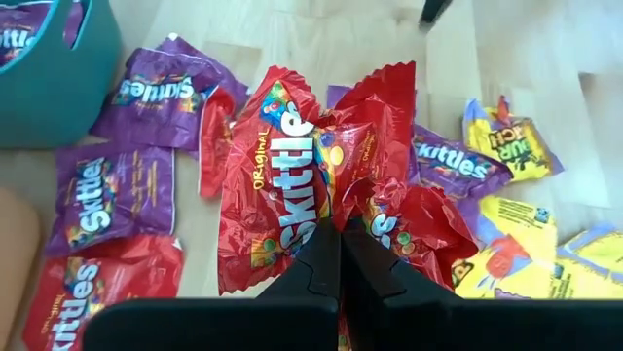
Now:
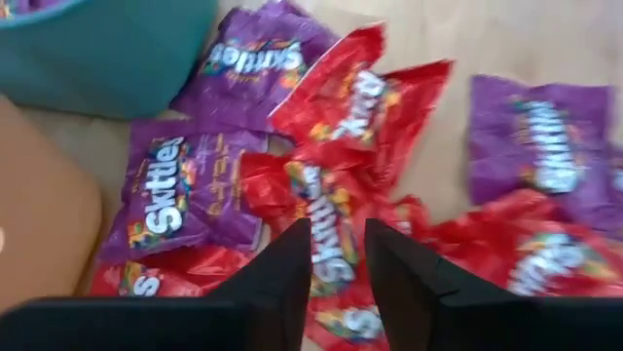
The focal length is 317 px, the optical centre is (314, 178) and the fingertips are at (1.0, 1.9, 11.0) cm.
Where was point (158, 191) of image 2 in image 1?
[87, 201]
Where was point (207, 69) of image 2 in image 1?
[118, 101]
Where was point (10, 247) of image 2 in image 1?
out of view
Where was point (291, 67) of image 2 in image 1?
[186, 96]
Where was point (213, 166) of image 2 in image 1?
[132, 176]
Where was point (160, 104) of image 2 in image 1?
[79, 133]
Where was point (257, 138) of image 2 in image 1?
[166, 152]
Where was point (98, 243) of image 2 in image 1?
[41, 247]
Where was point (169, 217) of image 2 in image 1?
[100, 218]
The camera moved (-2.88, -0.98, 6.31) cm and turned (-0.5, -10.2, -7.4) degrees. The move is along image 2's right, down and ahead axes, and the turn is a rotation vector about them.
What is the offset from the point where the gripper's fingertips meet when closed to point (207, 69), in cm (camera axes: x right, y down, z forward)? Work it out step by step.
Match in image 1: (118, 101)
Lens distortion: small
Corrected for the turn = (118, 101) rotated by (0.5, 10.2, 7.4) degrees = (199, 85)
Shift in y = 85 - 69 = 16 px
Pixels from centre = 85 - 178 = -93 px
Depth = (focal length * move down - pixels from centre * move ahead) / shift = (317 * (-0.98) - (-93) * 6.31) / 16 = (-310.66 - (-586.83)) / 16 = 276.17 / 16 = 17.3 cm
Right of the camera = (x - centre x) * depth / focal length = (207 - 314) * 17.3 / 317 = -5.8 cm
Down from the camera = (y - centre y) * depth / focal length = (69 - 178) * 17.3 / 317 = -5.9 cm
From the fingertips = (right, down, depth) - fingertips = (-5.8, -5.9, 17.3) - (1.0, 1.9, 11.0) = (-6.8, -7.8, 6.3) cm
Would the fingertips close on that exact spot? no
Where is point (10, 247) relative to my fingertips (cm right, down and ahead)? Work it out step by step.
Match in image 1: out of view, so can't triangulate
Depth by eye: about 9.6 cm
Right of the camera = (x - centre x) * depth / focal length = (10 - 314) * 9.6 / 317 = -9.2 cm
Down from the camera = (y - centre y) * depth / focal length = (247 - 178) * 9.6 / 317 = 2.1 cm
From the fingertips = (right, down, depth) - fingertips = (-9.2, 2.1, 9.6) - (1.0, 1.9, 11.0) = (-10.2, 0.2, -1.4) cm
Would the fingertips close on that exact spot? no
